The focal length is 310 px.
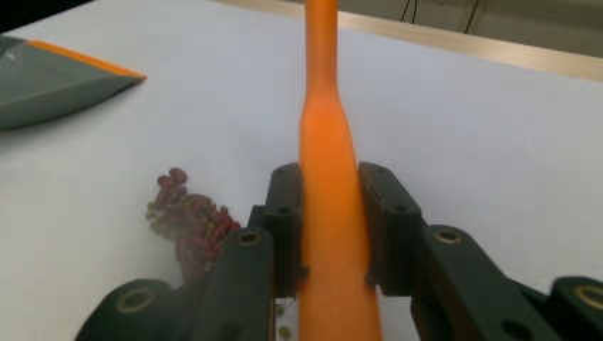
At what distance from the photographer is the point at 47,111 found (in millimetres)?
243

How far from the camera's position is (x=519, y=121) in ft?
0.78

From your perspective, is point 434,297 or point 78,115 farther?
point 78,115

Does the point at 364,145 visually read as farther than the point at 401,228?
Yes

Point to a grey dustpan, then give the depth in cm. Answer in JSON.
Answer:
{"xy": [49, 81], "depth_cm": 28.8}

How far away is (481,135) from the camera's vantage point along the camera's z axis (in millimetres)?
228

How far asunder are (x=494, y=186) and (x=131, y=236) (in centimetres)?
22.2

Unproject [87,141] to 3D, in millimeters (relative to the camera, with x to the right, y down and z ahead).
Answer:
(-163, -22, 234)

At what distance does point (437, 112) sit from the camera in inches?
9.73

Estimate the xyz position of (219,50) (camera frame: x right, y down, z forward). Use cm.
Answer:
(-8.7, -12.8, 33.0)

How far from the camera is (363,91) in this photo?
0.27 meters

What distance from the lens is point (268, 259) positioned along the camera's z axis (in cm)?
6.3

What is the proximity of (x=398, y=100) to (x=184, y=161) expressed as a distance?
0.585 ft

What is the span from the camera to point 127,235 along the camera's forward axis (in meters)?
0.18

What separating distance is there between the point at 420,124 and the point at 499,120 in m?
0.06

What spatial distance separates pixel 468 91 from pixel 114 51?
361 millimetres

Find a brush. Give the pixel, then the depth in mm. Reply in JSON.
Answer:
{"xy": [327, 128], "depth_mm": 102}

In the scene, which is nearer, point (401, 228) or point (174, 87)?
point (401, 228)

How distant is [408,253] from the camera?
7.5cm
